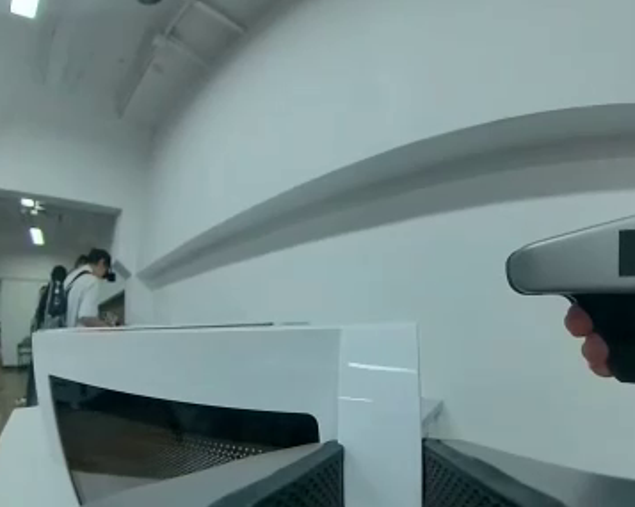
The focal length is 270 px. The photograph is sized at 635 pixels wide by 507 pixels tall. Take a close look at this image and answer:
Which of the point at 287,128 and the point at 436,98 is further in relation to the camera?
the point at 287,128

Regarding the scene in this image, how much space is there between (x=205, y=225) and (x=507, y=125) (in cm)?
138.1

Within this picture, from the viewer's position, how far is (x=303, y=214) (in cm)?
117.6

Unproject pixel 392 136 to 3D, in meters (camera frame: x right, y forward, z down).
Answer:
(0.201, 0.746, -0.346)

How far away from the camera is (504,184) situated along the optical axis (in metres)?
0.65

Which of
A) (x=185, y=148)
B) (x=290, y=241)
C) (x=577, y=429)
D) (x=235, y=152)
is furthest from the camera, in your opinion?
(x=185, y=148)

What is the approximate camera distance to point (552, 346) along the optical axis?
1.568ft

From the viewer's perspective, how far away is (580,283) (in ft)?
0.26

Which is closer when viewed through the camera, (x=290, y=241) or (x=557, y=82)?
(x=557, y=82)

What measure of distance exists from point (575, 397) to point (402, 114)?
3.008 ft

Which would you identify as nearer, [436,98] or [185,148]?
[436,98]

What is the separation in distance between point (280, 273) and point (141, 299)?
6.809 ft

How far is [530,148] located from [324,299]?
2.807 feet

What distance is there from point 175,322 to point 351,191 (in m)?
1.78

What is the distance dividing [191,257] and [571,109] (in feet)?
6.86

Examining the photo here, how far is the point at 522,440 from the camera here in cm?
46.4

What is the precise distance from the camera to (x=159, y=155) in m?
2.49

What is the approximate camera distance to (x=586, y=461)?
1.074 feet

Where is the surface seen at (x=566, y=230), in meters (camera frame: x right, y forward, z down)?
(0.625, 0.512, -0.092)

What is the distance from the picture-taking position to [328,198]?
1074 mm

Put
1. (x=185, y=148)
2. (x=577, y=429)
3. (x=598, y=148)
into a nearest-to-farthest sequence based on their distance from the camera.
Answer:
(x=577, y=429)
(x=598, y=148)
(x=185, y=148)

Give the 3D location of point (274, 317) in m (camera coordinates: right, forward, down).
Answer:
(-0.198, 1.200, 0.282)

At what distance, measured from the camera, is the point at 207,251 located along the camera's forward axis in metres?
1.75
